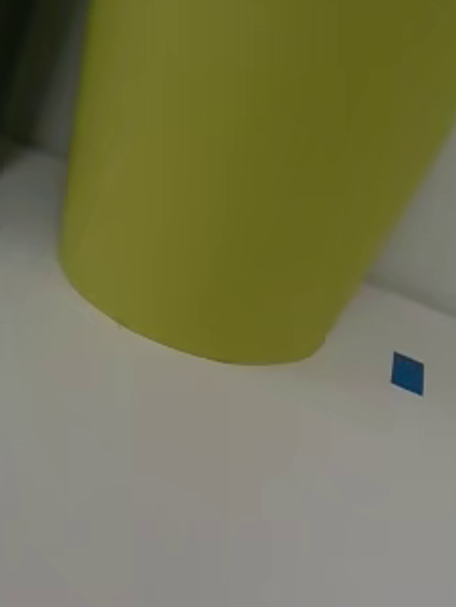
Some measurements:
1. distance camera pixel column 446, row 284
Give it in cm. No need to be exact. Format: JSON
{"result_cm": 52}
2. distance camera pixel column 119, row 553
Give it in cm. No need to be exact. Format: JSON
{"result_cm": 26}
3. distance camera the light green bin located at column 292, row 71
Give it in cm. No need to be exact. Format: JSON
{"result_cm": 31}
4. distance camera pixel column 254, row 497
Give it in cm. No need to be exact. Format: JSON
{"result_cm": 30}
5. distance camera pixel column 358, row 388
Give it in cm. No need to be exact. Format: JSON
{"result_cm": 40}
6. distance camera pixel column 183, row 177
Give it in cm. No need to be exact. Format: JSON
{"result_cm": 34}
